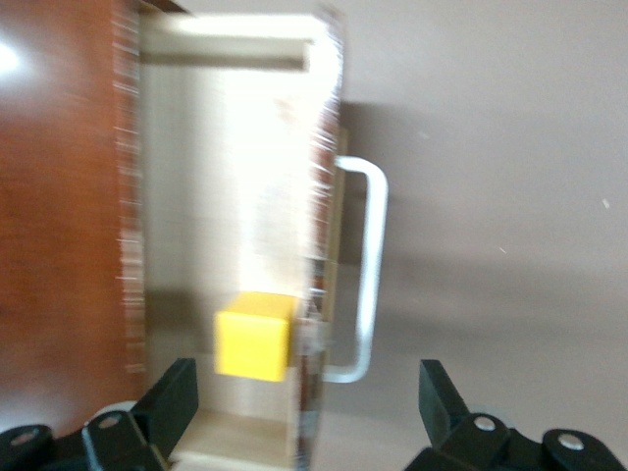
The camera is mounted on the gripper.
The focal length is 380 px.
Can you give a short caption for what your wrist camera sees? A robot gripper hovers near an open wooden drawer with a yellow block inside.
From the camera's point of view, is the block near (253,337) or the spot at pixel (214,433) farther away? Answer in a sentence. Between the block near (253,337) and the spot at pixel (214,433), the one that lies farther from the camera is the spot at pixel (214,433).
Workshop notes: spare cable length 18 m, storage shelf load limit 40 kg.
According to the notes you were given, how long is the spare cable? The spare cable is 18 m long.
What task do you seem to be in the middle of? Moving a block or drawer
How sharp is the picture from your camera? The picture is quite blurry, apparently from motion, though the gripper fingers look sharper.
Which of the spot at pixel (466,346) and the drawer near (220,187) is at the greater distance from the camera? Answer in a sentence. Of the spot at pixel (466,346) and the drawer near (220,187), the more remote from the camera is the spot at pixel (466,346).
